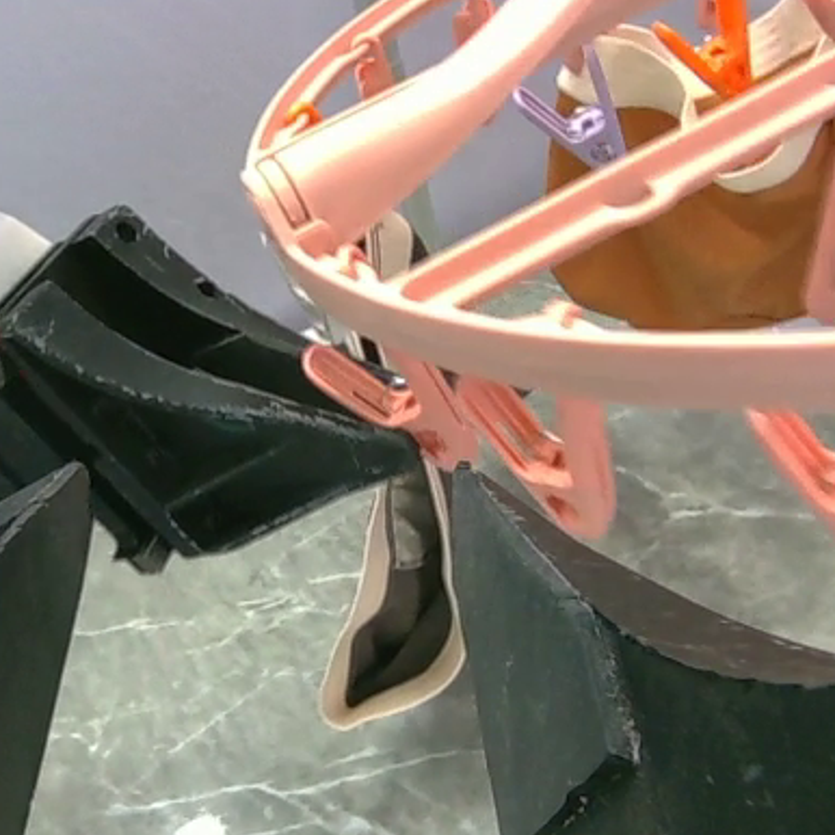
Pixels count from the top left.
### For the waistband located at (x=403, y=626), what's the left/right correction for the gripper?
6.2 cm to the right

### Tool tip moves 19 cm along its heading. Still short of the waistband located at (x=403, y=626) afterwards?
No

